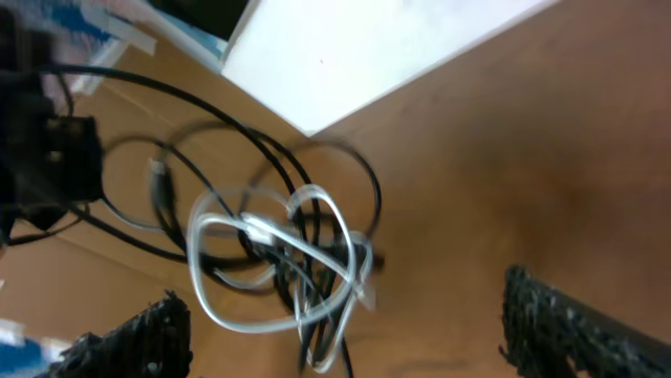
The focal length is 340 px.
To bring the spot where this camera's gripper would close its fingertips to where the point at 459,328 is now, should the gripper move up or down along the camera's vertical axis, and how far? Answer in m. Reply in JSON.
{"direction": "down", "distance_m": 0.108}

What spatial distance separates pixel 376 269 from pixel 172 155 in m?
0.715

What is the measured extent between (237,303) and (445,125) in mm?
689

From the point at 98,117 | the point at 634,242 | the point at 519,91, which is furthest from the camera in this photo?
the point at 98,117

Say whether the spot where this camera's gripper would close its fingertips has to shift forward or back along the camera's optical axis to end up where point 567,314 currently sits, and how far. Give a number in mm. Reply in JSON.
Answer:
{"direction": "back", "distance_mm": 26}

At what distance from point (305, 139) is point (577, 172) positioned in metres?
0.912

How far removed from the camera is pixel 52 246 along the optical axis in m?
0.796

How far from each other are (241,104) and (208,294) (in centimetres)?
57.8

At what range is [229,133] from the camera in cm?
103.9

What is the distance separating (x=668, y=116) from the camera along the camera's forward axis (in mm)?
289

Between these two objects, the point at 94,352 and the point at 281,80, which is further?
the point at 281,80

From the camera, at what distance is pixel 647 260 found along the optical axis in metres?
0.250

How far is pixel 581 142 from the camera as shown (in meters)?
0.341

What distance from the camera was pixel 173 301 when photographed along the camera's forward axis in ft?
0.294

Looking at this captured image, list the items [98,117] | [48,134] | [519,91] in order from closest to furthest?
[48,134]
[519,91]
[98,117]

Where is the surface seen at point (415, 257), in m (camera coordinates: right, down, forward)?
(0.110, 0.093, 0.449)

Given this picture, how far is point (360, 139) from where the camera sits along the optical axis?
31.51 inches

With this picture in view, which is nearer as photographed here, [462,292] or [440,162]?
[462,292]

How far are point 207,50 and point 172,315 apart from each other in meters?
1.080

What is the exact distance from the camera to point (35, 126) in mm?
202

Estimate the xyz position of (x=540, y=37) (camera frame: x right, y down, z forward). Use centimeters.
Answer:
(29.1, -21.0, 47.1)

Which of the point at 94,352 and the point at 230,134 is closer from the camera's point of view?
the point at 94,352

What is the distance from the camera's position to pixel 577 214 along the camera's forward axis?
30.9 cm

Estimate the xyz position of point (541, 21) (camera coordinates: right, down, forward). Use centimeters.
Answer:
(30.2, -23.9, 48.6)

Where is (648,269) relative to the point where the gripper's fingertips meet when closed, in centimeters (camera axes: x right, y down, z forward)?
(23.2, 2.5, 15.2)

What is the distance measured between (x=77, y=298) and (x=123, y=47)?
0.659 m

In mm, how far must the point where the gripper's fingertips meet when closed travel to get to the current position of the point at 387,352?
356
